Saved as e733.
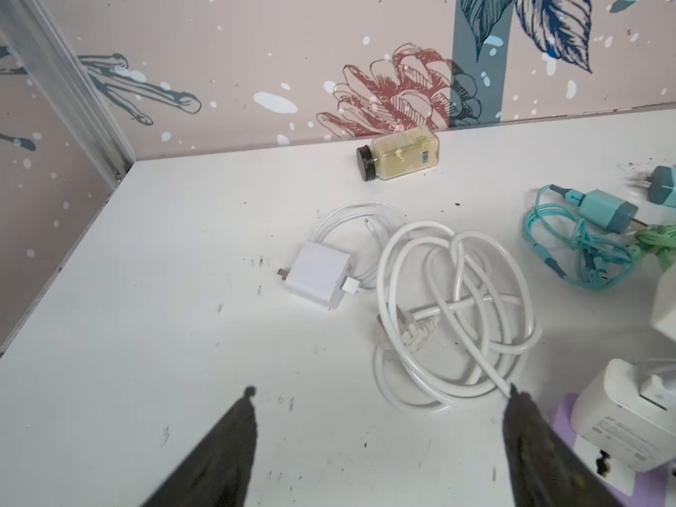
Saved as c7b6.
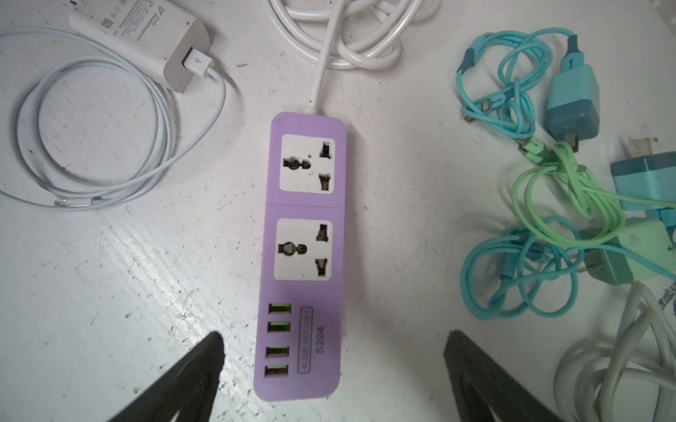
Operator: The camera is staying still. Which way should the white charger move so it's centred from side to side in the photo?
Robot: Right
